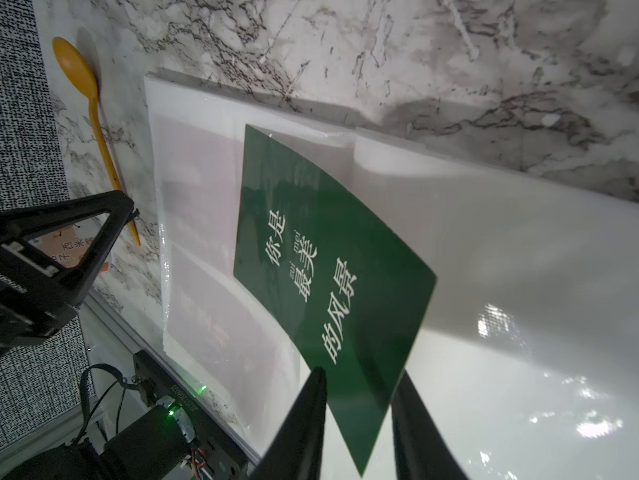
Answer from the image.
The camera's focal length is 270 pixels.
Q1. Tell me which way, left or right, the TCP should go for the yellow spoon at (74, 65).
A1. The yellow spoon at (74, 65)? left.

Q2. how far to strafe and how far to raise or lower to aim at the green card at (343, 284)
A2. Roughly 0.007 m left and 0.027 m up.

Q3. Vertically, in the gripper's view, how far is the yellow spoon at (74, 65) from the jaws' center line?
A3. The yellow spoon at (74, 65) is 0.106 m up.

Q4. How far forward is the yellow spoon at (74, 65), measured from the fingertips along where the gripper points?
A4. It's 0.210 m.

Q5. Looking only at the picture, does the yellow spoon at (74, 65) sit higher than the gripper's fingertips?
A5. Yes.

